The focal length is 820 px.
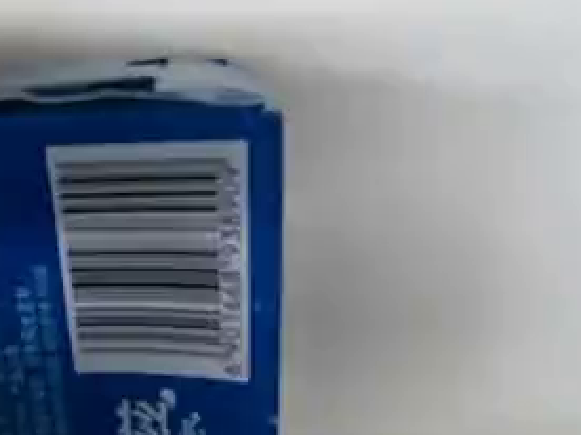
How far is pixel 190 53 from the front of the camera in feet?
0.522

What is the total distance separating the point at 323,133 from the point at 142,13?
4.2cm

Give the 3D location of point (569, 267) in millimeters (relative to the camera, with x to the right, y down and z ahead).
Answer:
(56, 11, 174)

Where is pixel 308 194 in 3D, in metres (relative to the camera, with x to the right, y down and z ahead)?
(0.003, -0.004, 0.167)

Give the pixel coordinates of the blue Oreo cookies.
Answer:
(78, 398)

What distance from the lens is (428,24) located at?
16.1cm

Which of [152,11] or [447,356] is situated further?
[447,356]

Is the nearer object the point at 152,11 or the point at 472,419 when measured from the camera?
the point at 152,11

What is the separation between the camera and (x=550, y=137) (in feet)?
0.550

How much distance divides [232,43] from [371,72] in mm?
27

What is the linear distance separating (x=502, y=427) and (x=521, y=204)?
0.050 m

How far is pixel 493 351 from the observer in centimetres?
17.8

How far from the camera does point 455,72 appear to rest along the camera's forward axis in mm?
163

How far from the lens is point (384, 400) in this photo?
17.9 centimetres

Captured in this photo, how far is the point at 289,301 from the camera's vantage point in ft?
0.566

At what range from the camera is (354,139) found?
165 millimetres
